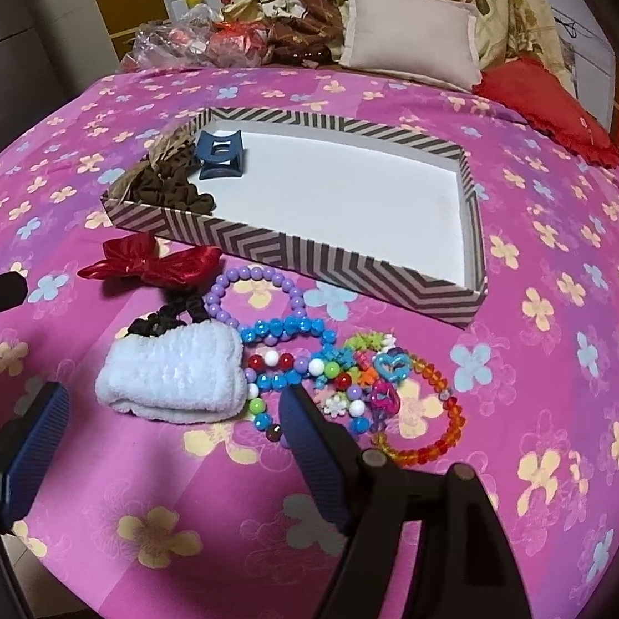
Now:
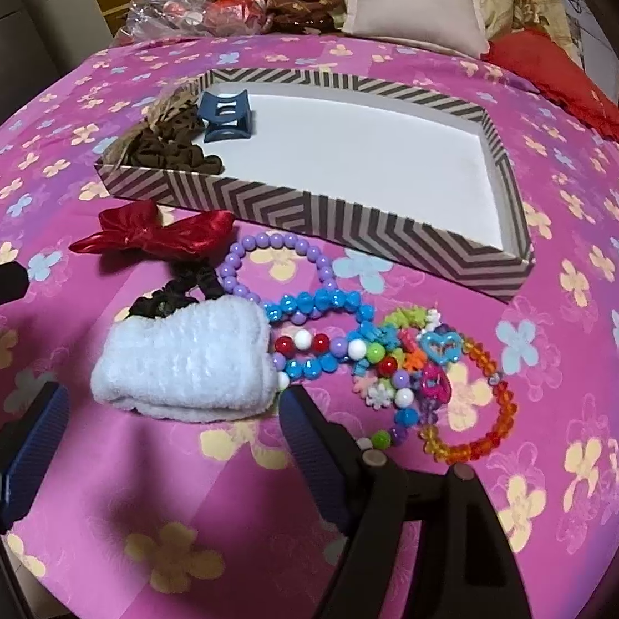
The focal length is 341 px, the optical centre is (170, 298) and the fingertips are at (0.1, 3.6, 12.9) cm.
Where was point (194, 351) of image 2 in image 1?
[180, 364]
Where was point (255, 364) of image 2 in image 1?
[228, 376]
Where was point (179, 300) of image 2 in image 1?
[170, 323]
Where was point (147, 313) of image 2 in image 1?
[143, 332]
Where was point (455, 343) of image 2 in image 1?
[403, 363]
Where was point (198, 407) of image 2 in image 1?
[182, 409]
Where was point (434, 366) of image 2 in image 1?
[384, 382]
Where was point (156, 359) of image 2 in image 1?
[149, 369]
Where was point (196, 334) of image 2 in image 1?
[182, 350]
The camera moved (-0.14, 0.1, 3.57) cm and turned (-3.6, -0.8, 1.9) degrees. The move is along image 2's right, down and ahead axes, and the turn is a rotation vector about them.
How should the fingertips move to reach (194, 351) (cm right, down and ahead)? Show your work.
In image 1: (180, 364)
Lens distortion: small
Corrected for the turn = (180, 364) rotated by (3.6, 0.8, -1.9) degrees = (186, 342)
Shift in y = 342 − 351 = -9 px, too small to triangulate
Estimated depth ≈ 13.7 cm
Right of the camera = (x − centre x) × depth ÷ focal length = (194 − 170) × 13.7 ÷ 341 = 1.0 cm
Down from the camera = (y − centre y) × depth ÷ focal length = (351 − 298) × 13.7 ÷ 341 = 2.1 cm
Offset = (right, down, depth) − fingertips = (1.0, 2.1, 13.7) − (0.1, 3.6, 12.9) = (0.9, -1.5, 0.8) cm
Between the fingers? maybe
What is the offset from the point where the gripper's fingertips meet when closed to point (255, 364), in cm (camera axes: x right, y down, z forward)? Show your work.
In image 1: (228, 376)
Lens distortion: small
Corrected for the turn = (228, 376) rotated by (3.6, 0.8, -1.9) degrees = (234, 352)
Shift in x = 234 − 255 = -21 px
Pixels from centre = 234 − 170 = 64 px
Depth = (focal length × move right − pixels from centre × move ahead) ÷ shift = (341 × (-0.14) − 64 × 3.57) ÷ (-21) = (-47.74 − 228.48) ÷ (-21) = -276.22 ÷ (-21) = 13.2 cm
Right of the camera ≈ 3.4 cm
Down from the camera ≈ 2.6 cm
Offset = (right, down, depth) − fingertips = (3.4, 2.6, 13.2) − (0.1, 3.6, 12.9) = (3.3, -1.0, 0.3) cm
Between the fingers? maybe
